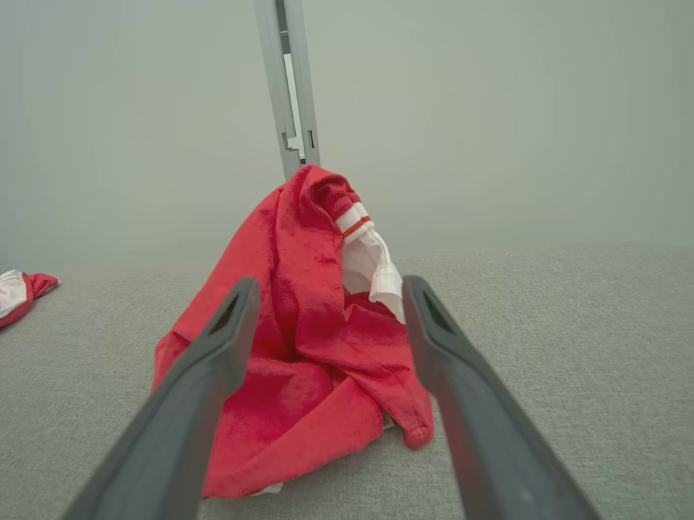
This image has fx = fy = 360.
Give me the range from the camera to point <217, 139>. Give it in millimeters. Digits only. 723
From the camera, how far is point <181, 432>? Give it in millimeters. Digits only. 61
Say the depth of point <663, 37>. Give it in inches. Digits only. 23.4
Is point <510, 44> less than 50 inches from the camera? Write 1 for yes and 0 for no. 1
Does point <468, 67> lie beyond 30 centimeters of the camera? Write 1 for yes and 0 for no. 1
